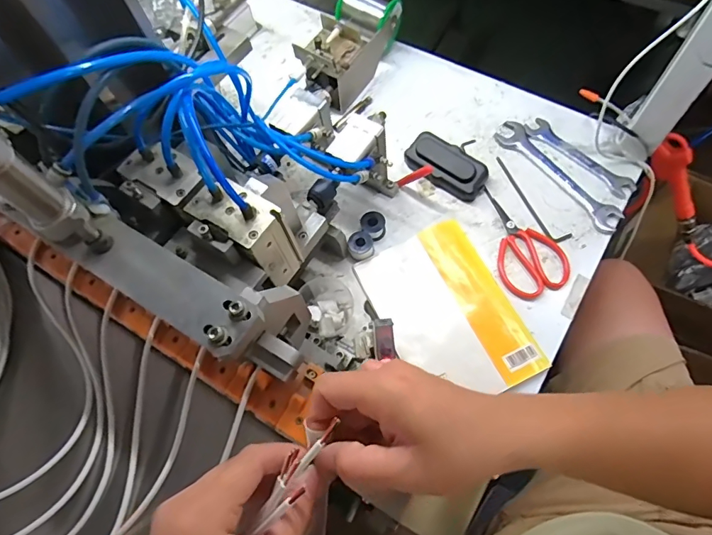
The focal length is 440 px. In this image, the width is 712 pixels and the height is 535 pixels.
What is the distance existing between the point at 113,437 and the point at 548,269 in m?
0.464

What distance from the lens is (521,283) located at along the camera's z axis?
0.502m

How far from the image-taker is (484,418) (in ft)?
0.832

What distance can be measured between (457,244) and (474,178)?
0.280ft

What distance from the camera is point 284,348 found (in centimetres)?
32.3

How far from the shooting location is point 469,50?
164.6cm

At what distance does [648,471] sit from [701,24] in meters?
0.420

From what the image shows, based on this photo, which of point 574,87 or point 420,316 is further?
point 574,87

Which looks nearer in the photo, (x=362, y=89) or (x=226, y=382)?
(x=226, y=382)

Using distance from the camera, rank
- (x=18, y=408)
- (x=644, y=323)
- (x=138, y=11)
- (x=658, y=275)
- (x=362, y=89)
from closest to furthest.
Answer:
(x=138, y=11), (x=18, y=408), (x=644, y=323), (x=362, y=89), (x=658, y=275)

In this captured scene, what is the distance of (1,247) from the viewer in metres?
0.448

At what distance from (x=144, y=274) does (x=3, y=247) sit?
0.237 meters

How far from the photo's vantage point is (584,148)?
55.9 centimetres

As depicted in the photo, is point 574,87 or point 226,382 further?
point 574,87

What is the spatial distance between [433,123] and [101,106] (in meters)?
0.405

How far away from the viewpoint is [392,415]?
0.798ft

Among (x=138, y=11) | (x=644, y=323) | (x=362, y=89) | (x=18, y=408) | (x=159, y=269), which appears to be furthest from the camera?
(x=362, y=89)

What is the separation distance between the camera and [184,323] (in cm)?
29.5

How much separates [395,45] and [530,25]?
38.06 inches

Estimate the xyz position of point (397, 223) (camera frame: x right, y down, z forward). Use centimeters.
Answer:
(5.3, -5.4, 55.1)

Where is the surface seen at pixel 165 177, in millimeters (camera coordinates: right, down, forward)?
(-156, -74, 374)

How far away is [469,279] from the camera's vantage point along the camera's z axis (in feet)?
1.697

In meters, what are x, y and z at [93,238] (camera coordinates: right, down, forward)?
(-0.179, -0.020, 0.313)
